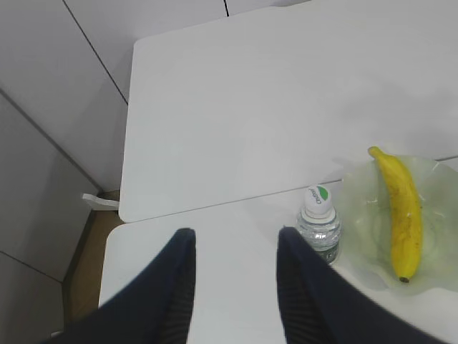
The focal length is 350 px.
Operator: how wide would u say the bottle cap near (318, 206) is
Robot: 2.9 centimetres
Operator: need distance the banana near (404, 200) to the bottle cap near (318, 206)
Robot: 20.3 centimetres
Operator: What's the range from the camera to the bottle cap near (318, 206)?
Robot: 41.0 centimetres
